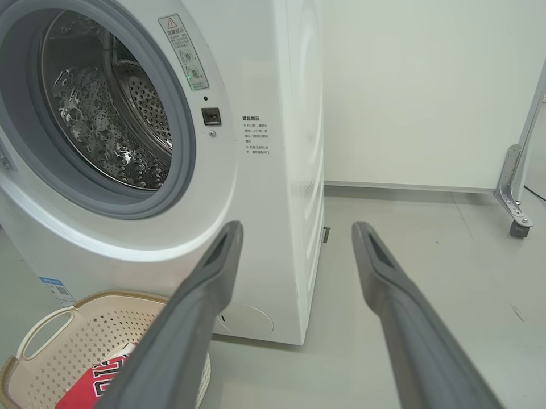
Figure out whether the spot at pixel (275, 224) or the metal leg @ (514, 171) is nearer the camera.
The spot at pixel (275, 224).

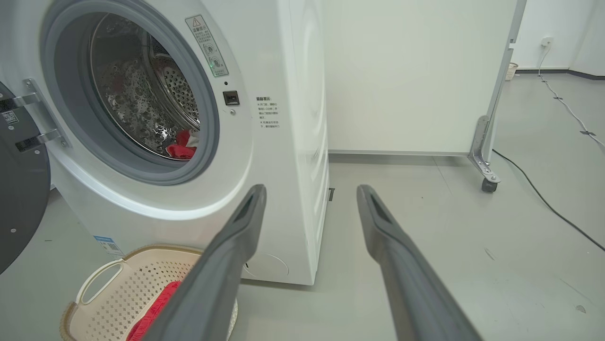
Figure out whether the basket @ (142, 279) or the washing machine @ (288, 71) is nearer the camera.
The washing machine.

